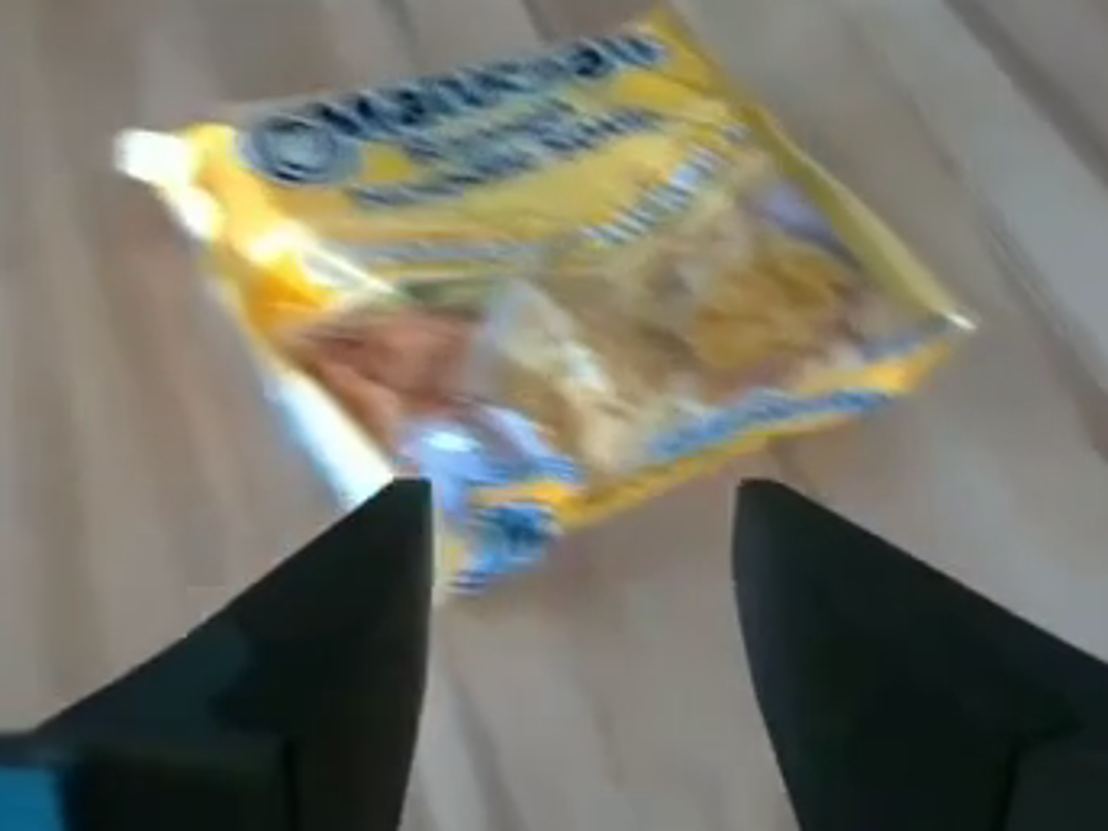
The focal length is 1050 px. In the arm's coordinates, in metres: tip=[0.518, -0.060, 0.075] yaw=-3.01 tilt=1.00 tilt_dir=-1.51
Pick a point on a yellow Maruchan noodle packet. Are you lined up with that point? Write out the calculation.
Yellow Maruchan noodle packet: at (565, 291)
Where the gripper would land if it went straight down: (514, 757)
Offset right in the picture ~ 0.005 m
Offset up in the picture ~ 0.070 m
Picture right, in the arm's axes = (cos(yaw), sin(yaw)) = (cos(-3.01), sin(-3.01)) = (-0.991, -0.131)
Picture up, in the arm's axes = (-sin(yaw), cos(yaw)) = (0.131, -0.991)
Move = offset right * picture right + offset up * picture up = 0.005 * (-0.991, -0.131) + 0.070 * (0.131, -0.991) = (0.004, -0.070) m
Target = tip + move = (0.518, -0.060) + (0.004, -0.070) = (0.522, -0.130) m
Distance to move = sqrt(0.004**2 + (-0.070)**2) = 0.070 m
Lined up (within 0.02 m)? 0.070 >= 0.02, so no
